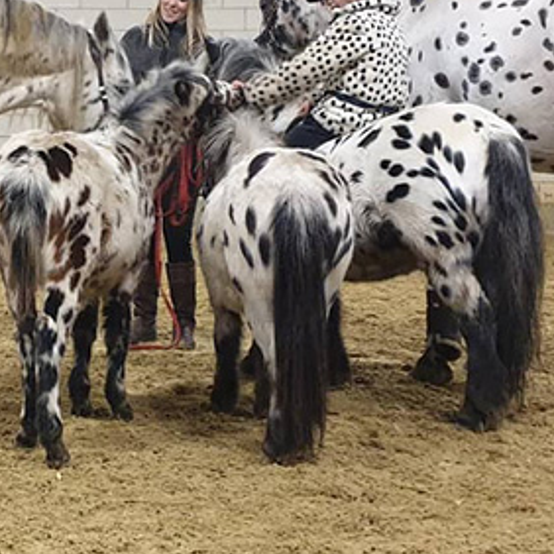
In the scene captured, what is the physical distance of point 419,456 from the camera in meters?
4.10

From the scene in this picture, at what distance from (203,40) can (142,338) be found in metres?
1.66

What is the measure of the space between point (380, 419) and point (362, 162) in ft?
3.46

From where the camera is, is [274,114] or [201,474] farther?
[274,114]

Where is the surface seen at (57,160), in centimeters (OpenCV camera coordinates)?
(-79, -42, 394)

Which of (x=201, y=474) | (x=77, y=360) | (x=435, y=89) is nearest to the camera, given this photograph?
(x=201, y=474)

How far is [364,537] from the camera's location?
10.8 feet

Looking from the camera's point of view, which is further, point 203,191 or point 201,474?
point 203,191

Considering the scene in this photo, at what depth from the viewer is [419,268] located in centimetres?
458

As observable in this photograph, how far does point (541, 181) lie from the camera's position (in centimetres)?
1126

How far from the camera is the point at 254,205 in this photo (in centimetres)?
386

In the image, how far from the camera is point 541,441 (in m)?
4.38

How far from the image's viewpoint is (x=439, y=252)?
172 inches

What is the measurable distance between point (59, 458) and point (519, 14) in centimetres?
305

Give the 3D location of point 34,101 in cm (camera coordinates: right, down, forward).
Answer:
(-134, -97, 599)

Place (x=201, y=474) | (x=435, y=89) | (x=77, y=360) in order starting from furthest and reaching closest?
(x=435, y=89) > (x=77, y=360) > (x=201, y=474)

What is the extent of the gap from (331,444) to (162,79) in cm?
159

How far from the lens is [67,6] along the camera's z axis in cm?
1084

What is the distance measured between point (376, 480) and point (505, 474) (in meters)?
0.48

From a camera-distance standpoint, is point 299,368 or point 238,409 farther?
point 238,409

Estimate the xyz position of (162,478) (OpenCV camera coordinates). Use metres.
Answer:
(-0.39, 0.67, 3.74)

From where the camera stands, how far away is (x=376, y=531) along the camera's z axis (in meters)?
3.34

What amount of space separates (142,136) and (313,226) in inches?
38.8
